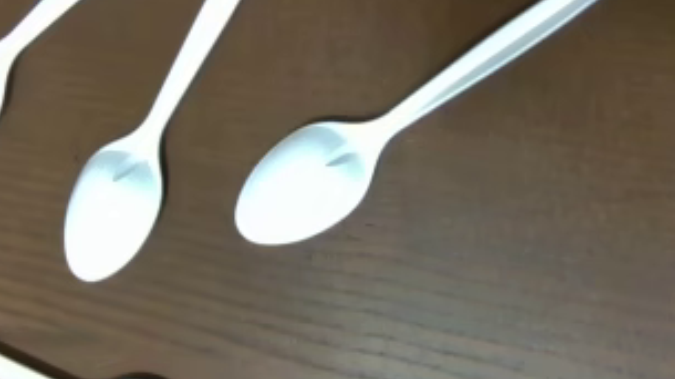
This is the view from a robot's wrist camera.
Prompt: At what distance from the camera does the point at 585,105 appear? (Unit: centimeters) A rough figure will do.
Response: 25 centimeters

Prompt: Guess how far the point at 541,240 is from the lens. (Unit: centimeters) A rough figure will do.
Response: 26 centimeters

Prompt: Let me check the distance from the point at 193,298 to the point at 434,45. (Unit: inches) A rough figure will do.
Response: 5 inches

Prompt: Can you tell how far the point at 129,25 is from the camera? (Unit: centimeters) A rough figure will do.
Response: 29 centimeters

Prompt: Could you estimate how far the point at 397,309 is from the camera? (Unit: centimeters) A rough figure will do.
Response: 27 centimeters

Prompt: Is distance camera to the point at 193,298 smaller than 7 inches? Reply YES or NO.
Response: NO

